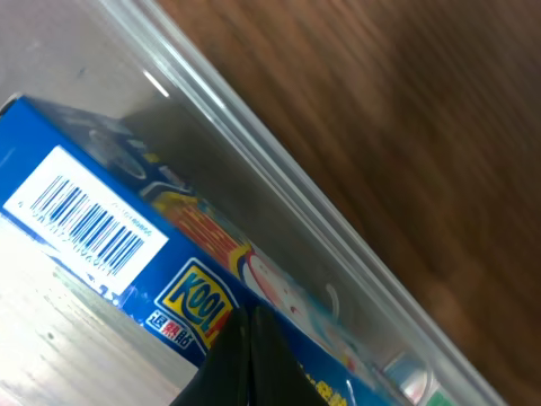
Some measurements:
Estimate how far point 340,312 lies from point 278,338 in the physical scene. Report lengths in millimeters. 155 mm
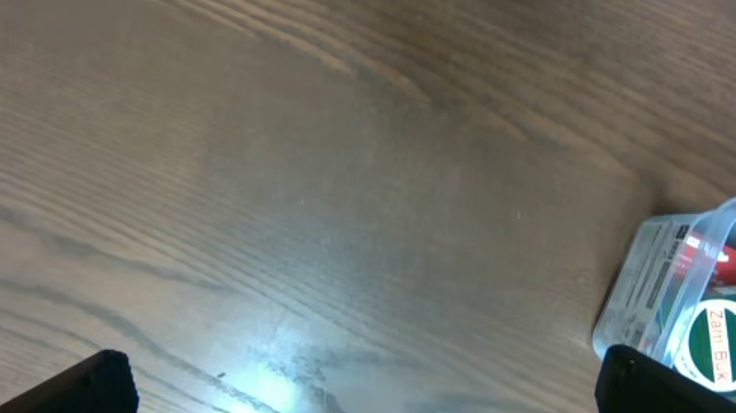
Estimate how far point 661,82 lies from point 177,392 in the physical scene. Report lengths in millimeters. 423 mm
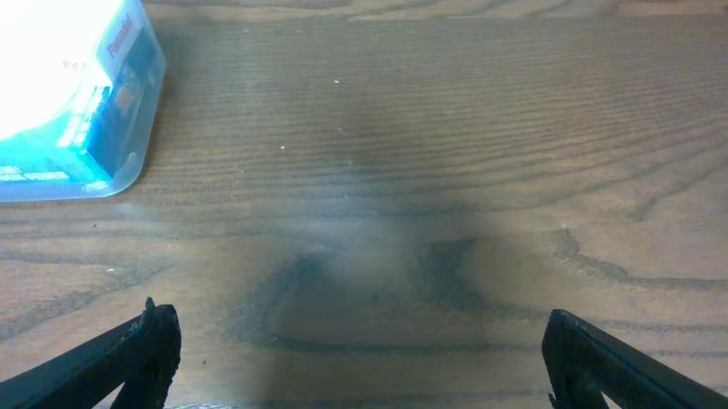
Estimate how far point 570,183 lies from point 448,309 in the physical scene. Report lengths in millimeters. 112 mm
